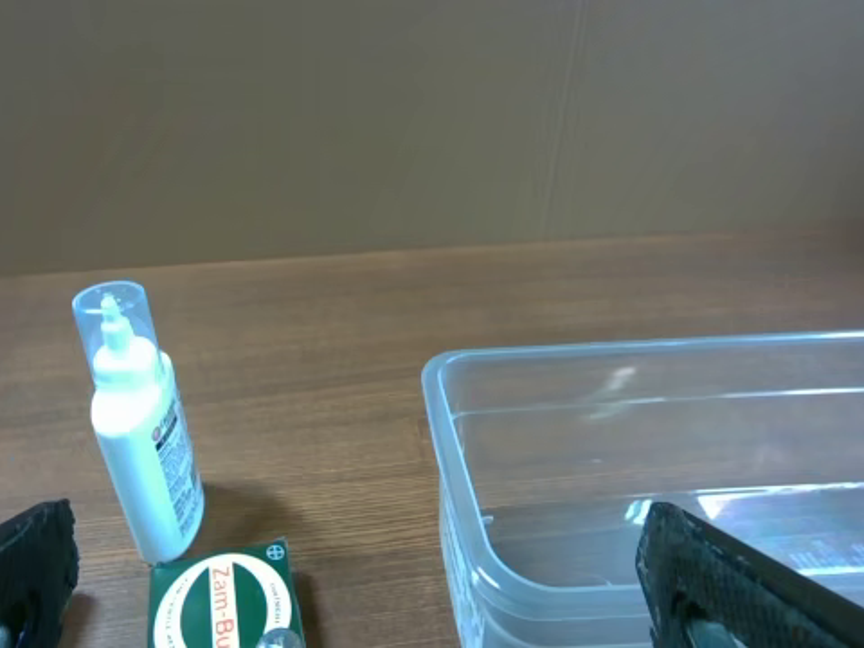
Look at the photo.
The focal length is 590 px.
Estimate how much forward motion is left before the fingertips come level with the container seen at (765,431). 178 mm
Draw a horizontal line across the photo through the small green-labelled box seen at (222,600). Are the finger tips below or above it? Above
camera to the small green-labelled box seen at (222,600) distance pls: 242 mm
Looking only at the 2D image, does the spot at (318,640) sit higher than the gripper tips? No
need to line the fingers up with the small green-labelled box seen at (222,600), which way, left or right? Left
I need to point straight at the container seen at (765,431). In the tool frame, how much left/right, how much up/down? 212 mm to the right and 111 mm down
